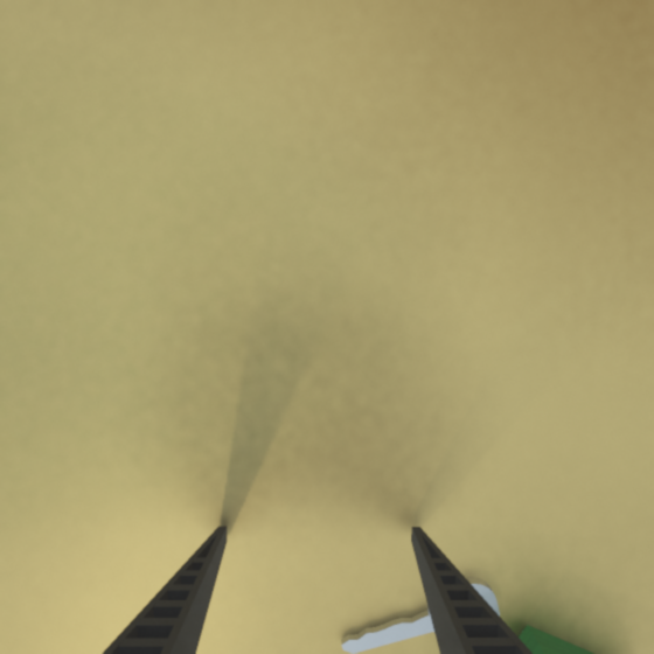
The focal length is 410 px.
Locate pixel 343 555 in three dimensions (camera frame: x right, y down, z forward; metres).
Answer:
(0.006, 0.077, 0.139)

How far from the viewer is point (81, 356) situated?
4.84 inches

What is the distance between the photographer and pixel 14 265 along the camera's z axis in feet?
0.39

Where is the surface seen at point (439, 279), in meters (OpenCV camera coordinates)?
(0.034, -0.014, 0.123)

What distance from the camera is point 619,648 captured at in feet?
0.50

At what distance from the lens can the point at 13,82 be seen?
10.8cm

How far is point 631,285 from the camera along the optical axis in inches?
4.95

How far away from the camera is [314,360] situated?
12.6 cm

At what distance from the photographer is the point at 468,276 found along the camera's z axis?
0.12m

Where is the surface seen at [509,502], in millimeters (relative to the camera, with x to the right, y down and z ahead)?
(61, 59, 138)

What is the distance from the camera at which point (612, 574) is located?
14.5 cm

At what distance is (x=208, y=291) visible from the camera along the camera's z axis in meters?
0.12
